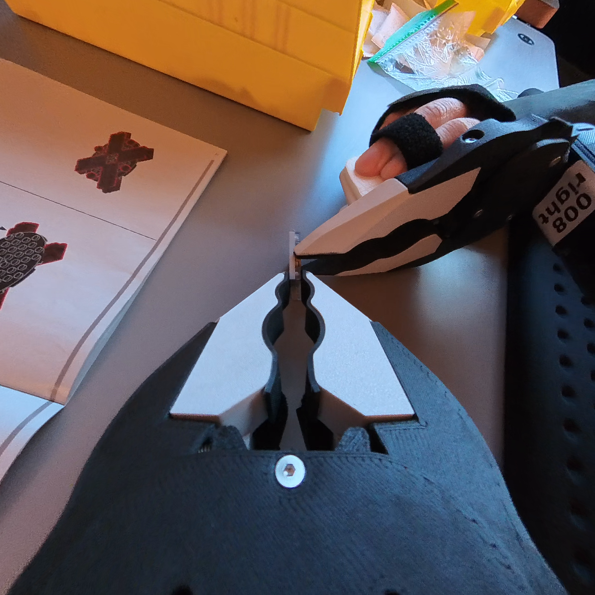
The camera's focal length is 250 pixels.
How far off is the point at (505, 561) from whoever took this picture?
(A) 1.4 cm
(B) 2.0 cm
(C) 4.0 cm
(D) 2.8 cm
(C) 4.0 cm

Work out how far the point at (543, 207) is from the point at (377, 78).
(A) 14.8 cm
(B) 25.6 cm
(B) 25.6 cm

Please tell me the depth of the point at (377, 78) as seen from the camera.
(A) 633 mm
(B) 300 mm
(B) 300 mm

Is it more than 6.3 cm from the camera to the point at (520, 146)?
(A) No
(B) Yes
(B) Yes

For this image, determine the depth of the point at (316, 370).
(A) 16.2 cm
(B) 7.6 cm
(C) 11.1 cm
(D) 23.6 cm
(B) 7.6 cm

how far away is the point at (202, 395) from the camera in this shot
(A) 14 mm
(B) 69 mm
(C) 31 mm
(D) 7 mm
(B) 69 mm

